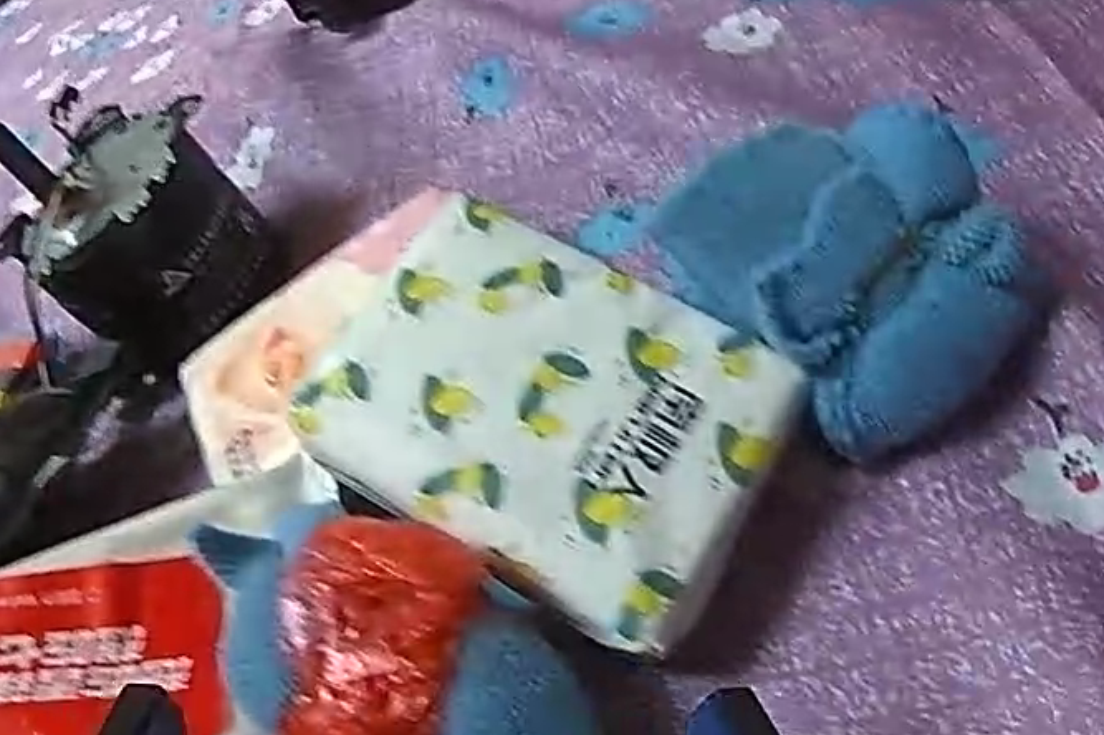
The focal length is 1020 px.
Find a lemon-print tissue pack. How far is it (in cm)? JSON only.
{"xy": [548, 421], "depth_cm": 15.8}
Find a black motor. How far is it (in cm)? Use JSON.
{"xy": [151, 247], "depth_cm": 24.9}
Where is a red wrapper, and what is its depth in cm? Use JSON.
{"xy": [432, 702], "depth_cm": 13.5}
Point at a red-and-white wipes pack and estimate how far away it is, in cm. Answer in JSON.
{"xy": [52, 669], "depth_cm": 17.8}
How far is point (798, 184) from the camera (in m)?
0.146
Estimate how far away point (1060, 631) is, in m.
0.126
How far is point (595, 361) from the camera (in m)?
0.160
